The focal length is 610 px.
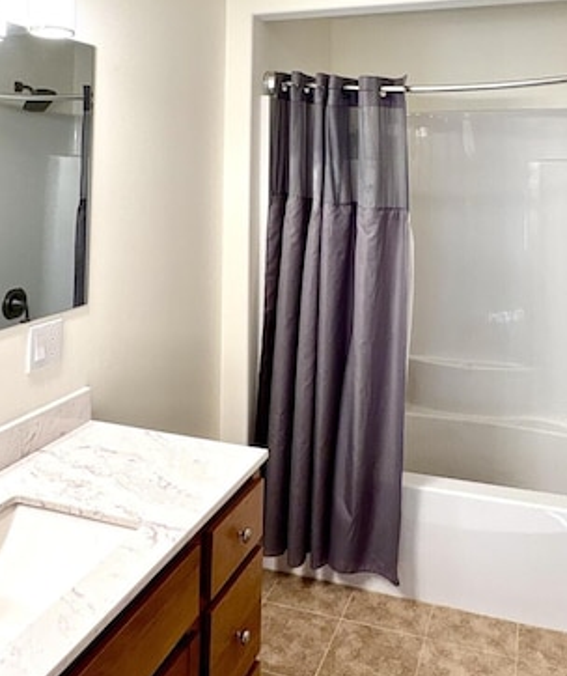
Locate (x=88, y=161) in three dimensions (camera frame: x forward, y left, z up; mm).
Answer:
(1669, 528, 496)

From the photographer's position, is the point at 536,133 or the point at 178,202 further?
the point at 536,133

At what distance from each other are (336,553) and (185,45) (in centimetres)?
190

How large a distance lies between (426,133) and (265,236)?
3.62 feet

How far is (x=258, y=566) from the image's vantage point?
152cm

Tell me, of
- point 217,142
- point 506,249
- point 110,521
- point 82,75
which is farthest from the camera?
point 506,249

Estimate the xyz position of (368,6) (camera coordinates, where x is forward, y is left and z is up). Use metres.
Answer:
(2.02, -0.31, 1.21)

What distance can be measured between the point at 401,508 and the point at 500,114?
178 cm

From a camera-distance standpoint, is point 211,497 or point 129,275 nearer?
point 211,497

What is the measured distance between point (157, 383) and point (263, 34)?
140cm

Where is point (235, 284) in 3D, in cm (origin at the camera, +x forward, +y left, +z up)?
(241, 17, 23)

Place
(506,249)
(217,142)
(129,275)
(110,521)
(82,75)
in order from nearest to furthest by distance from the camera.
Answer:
(110,521)
(82,75)
(129,275)
(217,142)
(506,249)

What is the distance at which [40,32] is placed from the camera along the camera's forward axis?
4.48ft

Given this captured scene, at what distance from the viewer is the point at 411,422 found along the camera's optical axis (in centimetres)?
310

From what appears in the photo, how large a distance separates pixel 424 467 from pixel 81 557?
6.79 feet

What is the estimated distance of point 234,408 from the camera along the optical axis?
2484mm

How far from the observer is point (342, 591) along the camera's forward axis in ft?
8.13

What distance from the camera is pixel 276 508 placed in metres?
2.51

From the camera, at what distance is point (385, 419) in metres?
2.29

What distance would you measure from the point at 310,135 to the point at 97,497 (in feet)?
4.83

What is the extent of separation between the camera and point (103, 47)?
1.65 meters

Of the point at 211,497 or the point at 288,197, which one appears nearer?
the point at 211,497

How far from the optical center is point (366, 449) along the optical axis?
2334 millimetres
